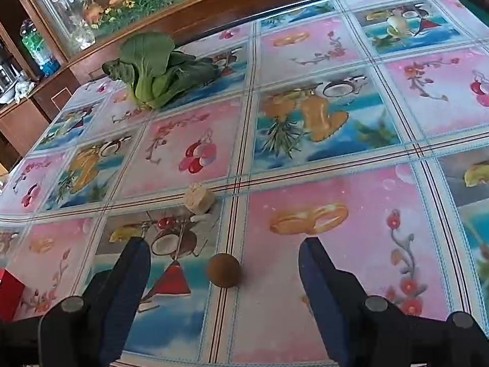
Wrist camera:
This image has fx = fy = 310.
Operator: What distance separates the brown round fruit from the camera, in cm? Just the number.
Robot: 18.1
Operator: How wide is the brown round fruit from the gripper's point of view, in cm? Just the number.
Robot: 2.2
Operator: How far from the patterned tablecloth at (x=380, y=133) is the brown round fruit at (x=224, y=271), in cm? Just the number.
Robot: 15.9
